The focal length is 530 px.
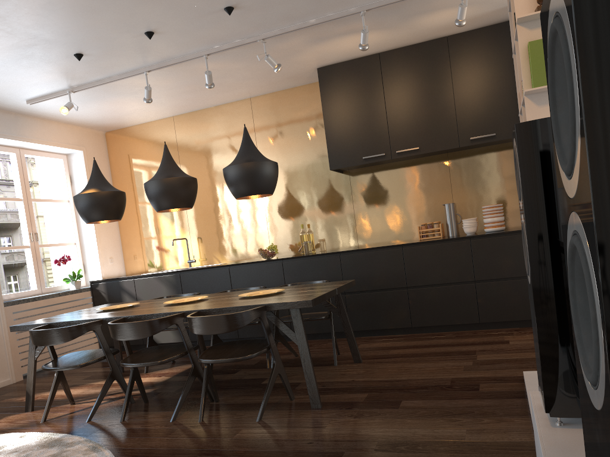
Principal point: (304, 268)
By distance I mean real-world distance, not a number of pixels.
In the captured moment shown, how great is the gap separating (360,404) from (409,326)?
2010 millimetres

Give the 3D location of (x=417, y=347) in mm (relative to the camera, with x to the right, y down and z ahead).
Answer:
(968, 688, 4542)

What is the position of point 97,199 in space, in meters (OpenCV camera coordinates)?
(-1.65, -0.54, 4.19)

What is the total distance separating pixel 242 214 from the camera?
6.38 m

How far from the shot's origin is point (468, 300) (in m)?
4.91

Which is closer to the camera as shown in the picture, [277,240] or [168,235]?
[277,240]

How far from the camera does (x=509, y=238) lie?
4734mm

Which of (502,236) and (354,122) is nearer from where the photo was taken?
(502,236)

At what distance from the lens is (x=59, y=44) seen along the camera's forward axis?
13.4 feet

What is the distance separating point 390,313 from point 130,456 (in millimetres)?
2966

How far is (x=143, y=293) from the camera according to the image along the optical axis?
612 centimetres

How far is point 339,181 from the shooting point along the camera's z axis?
5.93 metres

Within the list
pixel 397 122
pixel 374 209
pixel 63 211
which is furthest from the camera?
pixel 63 211

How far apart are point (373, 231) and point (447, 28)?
214cm

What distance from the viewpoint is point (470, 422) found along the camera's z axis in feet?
8.93

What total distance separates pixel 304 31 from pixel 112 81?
6.19ft

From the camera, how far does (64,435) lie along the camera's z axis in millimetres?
3345

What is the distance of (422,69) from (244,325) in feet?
10.9

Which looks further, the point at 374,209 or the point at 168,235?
the point at 168,235

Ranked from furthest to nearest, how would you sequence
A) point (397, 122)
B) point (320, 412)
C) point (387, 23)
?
point (397, 122) > point (387, 23) > point (320, 412)

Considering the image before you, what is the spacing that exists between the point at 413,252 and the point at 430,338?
2.73ft

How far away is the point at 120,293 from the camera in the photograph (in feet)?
20.5

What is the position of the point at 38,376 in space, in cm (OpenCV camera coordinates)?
(-276, 112, 546)
